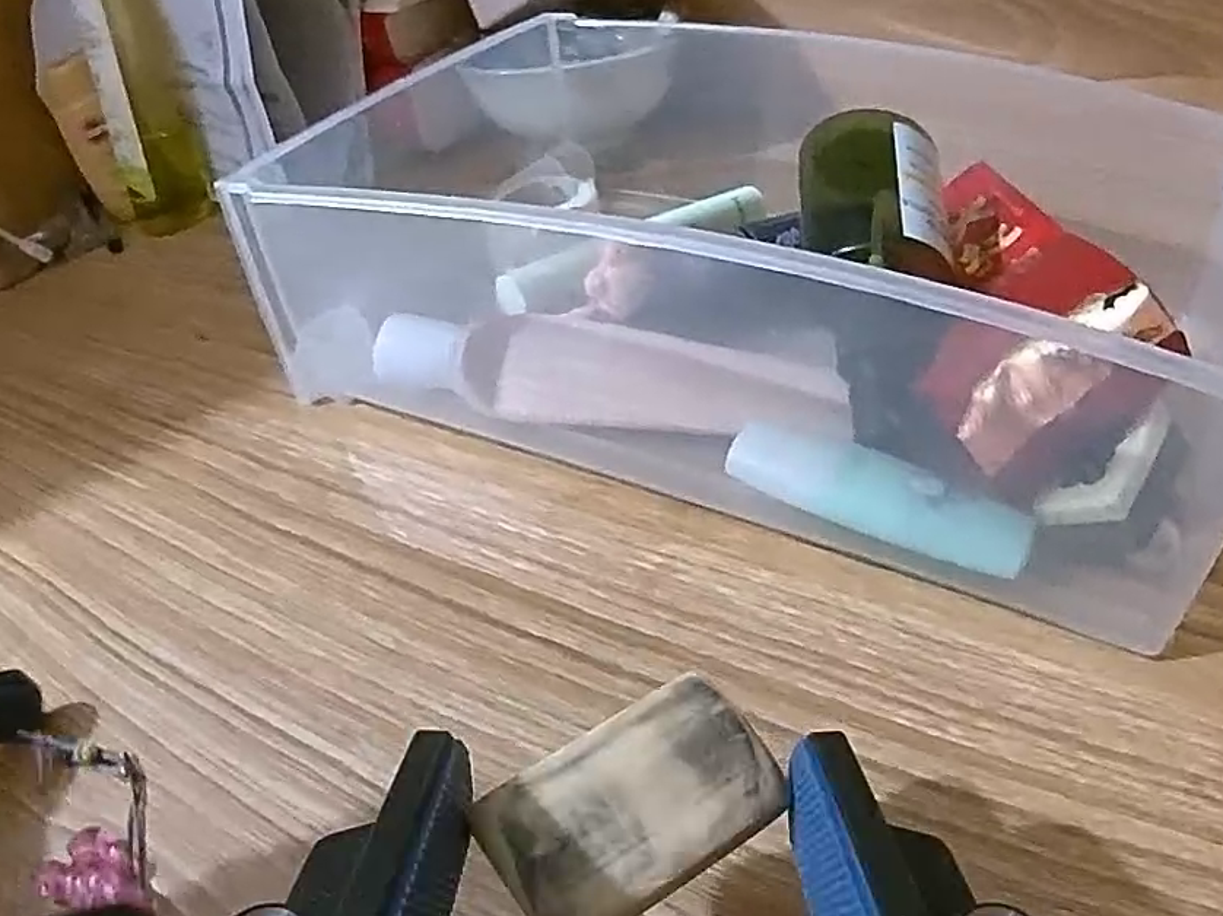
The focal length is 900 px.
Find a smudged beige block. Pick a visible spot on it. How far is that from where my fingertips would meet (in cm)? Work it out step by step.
Where the fingertips would meet: pixel (628, 785), depth ≈ 12.9 cm
Smudged beige block: pixel (632, 832), depth ≈ 11.4 cm
Ahead = object depth − fingertip depth = 11.4 − 12.9 = -1.5 cm
Right of the fingertips ≈ 0.0 cm
Down from the fingertips ≈ 0.2 cm
Total distance = √(ahead² + right² + down²) = √((-1.5)² + 0.0² + 0.2²) = 1.5 cm
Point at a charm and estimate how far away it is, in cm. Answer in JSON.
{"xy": [99, 868], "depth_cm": 16.0}
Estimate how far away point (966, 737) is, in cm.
16.5
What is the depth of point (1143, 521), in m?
0.149
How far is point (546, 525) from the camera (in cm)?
22.0
